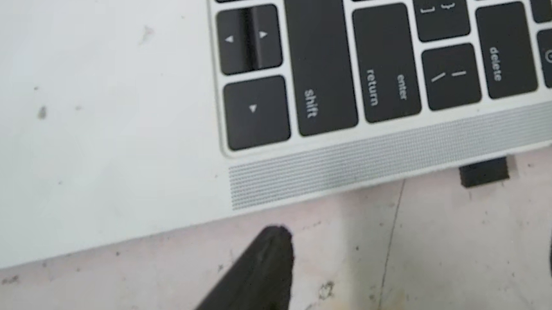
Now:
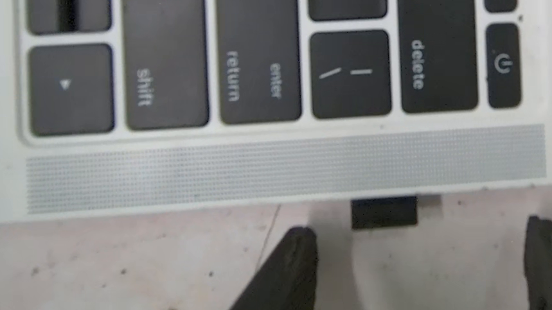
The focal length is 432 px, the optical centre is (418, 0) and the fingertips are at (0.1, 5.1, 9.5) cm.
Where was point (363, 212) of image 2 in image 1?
[472, 173]
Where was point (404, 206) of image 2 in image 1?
[499, 165]
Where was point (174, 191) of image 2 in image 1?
[339, 177]
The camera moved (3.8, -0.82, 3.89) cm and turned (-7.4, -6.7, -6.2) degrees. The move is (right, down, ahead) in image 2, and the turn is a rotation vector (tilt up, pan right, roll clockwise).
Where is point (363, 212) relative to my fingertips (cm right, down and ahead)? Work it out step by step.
Same point in image 1: (472, 173)
Lens distortion: small
With the camera's turn undone = (472, 173) rotated by (7.4, 6.7, 6.2) degrees = (505, 121)
Parallax in x = 505 - 363 = 142 px
Pixels from centre = 505 - 418 = 87 px
Depth = (focal length * move right - pixels from centre * move ahead) / parallax = (432 * 3.8 - 87 * 3.89) / 142 = (1641.6 - 338.43) / 142 = 1303.17 / 142 = 9.2 cm
Right of the camera ≈ -1.2 cm
Down from the camera ≈ 4.2 cm
Offset = (right, down, depth) - fingertips = (-1.2, 4.2, 9.2) - (0.1, 5.1, 9.5) = (-1.3, -0.9, -0.3) cm
Between the fingers? yes
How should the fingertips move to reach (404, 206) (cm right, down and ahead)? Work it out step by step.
Same point in image 1: (499, 165)
Lens distortion: small
With the camera's turn undone = (499, 165) rotated by (7.4, 6.7, 6.2) degrees = (533, 117)
Parallax in x = 533 - 404 = 129 px
Pixels from centre = 533 - 418 = 115 px
Depth = (focal length * move right - pixels from centre * move ahead) / parallax = (432 * 3.8 - 115 * 3.89) / 129 = (1641.6 - 447.35) / 129 = 1194.25 / 129 = 9.3 cm
Right of the camera ≈ -0.3 cm
Down from the camera ≈ 4.1 cm
Offset = (right, down, depth) - fingertips = (-0.3, 4.1, 9.3) - (0.1, 5.1, 9.5) = (-0.4, -1.0, -0.2) cm
Between the fingers? yes
